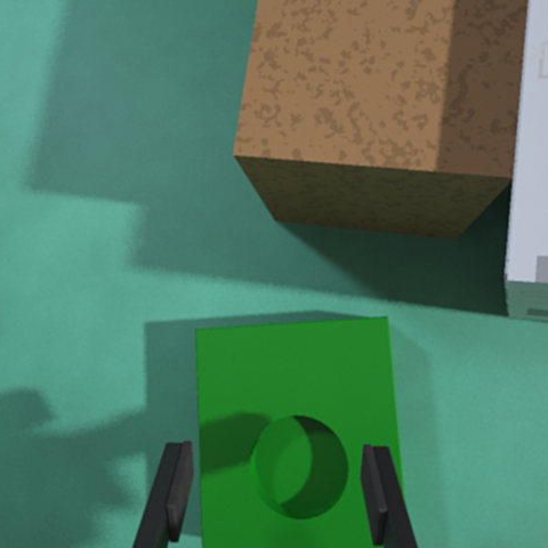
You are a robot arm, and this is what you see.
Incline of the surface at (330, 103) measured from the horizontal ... 0 degrees
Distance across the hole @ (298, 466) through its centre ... 3.0 cm
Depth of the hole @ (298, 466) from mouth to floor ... 0.8 cm
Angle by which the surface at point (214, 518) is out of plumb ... 90 degrees
